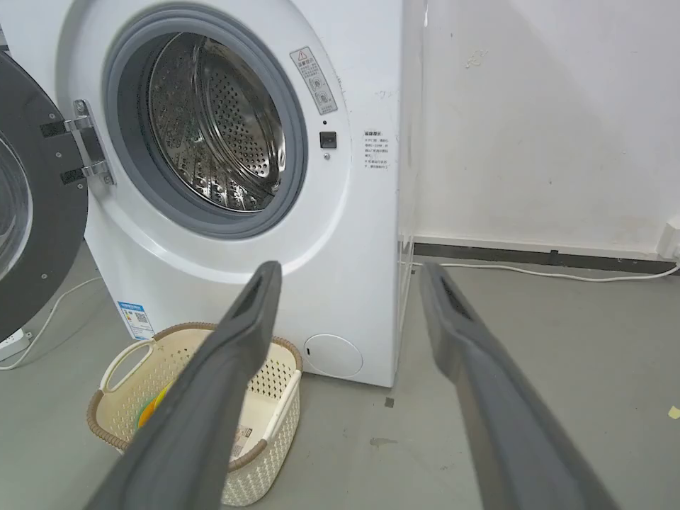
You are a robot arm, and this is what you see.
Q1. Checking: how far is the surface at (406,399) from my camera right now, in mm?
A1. about 674 mm

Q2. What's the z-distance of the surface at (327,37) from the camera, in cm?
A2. about 38.9 cm

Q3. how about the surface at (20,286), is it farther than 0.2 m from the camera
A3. yes

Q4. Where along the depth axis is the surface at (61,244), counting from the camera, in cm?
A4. about 54.9 cm

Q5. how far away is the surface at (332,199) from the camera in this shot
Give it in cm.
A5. about 50.7 cm

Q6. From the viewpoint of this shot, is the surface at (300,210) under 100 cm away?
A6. yes

